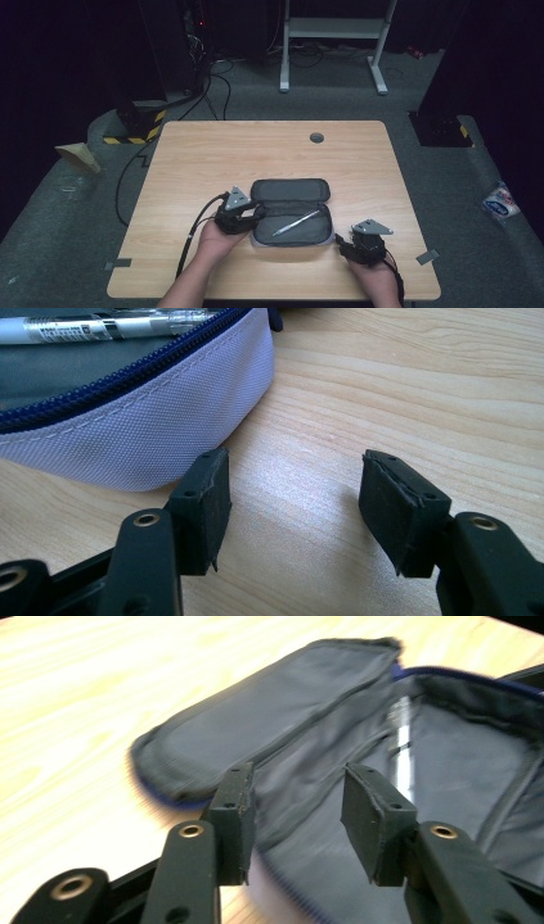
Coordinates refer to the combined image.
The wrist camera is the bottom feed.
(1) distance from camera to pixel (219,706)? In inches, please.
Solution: roughly 8.4 in
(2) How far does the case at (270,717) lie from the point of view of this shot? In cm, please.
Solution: roughly 19.2 cm
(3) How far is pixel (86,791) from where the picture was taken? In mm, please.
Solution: roughly 181 mm
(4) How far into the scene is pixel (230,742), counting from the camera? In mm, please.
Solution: roughly 178 mm
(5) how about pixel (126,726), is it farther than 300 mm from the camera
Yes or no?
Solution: no
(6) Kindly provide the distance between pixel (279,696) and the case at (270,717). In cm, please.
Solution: roughly 3.0 cm
